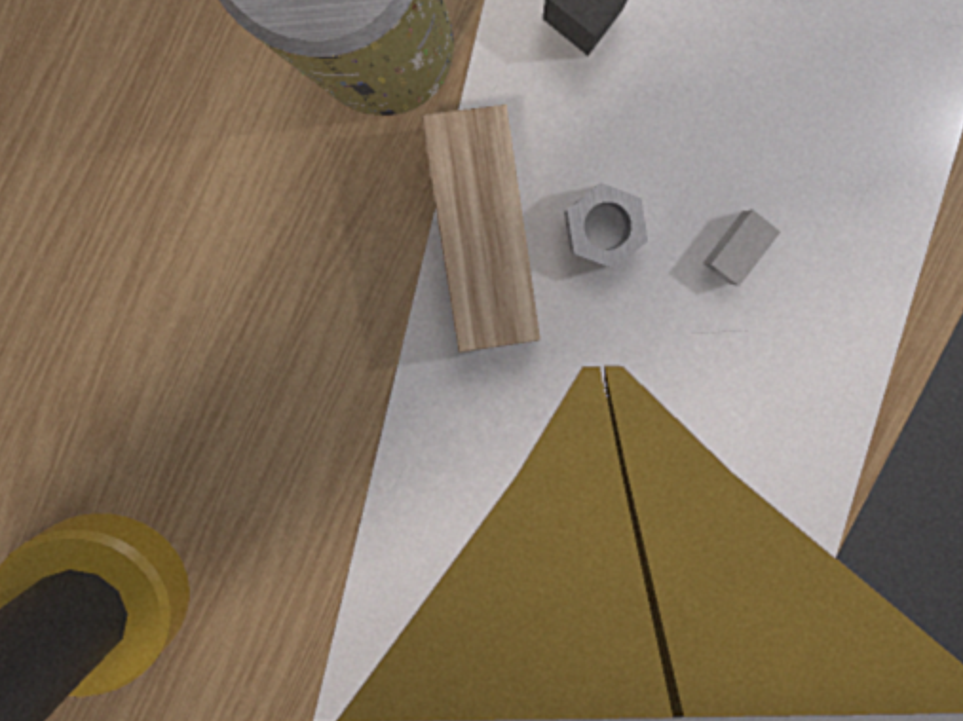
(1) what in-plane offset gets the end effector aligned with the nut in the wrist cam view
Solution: right 0.026 m and up 0.011 m
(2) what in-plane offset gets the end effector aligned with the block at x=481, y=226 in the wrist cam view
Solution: left 0.048 m and up 0.012 m
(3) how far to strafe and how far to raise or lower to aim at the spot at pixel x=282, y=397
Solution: left 0.159 m and down 0.082 m
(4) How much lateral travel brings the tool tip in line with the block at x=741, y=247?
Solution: right 0.086 m
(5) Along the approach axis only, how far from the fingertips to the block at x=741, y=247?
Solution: around 0.173 m
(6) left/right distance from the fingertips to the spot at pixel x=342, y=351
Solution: left 0.127 m
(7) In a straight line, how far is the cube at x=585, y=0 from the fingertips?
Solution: around 0.209 m
